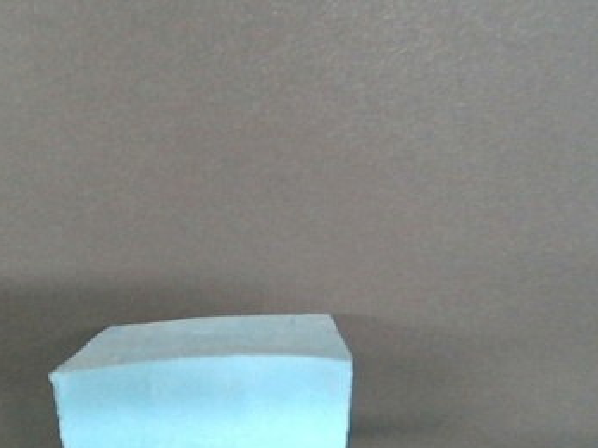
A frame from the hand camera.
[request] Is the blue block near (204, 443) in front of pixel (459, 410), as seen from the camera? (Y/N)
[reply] Y
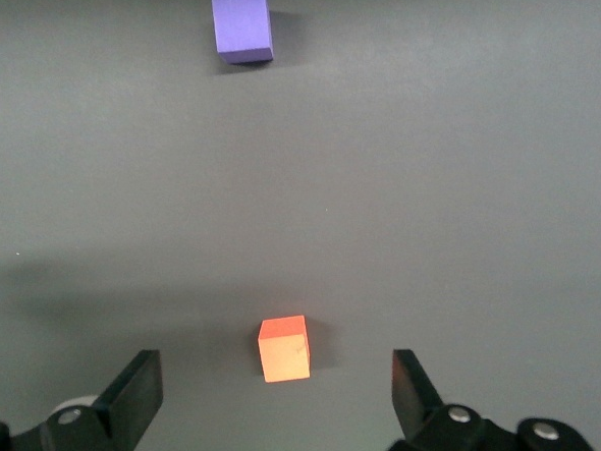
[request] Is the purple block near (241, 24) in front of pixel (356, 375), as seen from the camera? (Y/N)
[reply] Y
